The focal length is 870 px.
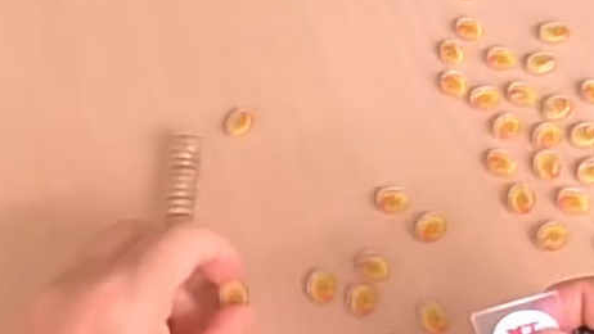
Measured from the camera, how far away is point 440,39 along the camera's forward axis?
1.419ft

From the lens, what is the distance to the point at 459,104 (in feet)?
1.360

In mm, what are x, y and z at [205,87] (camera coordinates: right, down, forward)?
(-46, -40, 434)

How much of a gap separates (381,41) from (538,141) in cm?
9.4

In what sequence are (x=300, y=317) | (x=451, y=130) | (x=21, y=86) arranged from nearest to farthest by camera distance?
(x=300, y=317)
(x=451, y=130)
(x=21, y=86)

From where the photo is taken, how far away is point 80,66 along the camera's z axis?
0.454 meters

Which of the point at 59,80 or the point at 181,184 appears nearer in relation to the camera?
the point at 181,184

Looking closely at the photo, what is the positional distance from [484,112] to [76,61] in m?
0.211

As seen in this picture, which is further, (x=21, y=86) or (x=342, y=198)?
(x=21, y=86)

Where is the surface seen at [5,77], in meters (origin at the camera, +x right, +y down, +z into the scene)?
(-0.150, -0.046, 0.454)

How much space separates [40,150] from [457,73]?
206 millimetres

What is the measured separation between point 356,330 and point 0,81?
227mm

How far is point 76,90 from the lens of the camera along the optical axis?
1.462 feet

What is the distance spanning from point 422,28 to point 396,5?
20mm

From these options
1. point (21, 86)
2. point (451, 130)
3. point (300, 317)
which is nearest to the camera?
point (300, 317)

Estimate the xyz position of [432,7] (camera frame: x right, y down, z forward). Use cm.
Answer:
(7.0, -8.3, 44.3)

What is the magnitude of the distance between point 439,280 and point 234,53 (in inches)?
6.22

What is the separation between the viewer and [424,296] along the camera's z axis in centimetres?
37.0

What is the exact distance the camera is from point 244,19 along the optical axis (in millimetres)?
452

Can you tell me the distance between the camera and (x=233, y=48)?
445 millimetres

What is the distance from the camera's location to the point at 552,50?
0.425 m

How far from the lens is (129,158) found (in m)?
0.420

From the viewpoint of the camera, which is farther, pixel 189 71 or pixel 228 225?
pixel 189 71
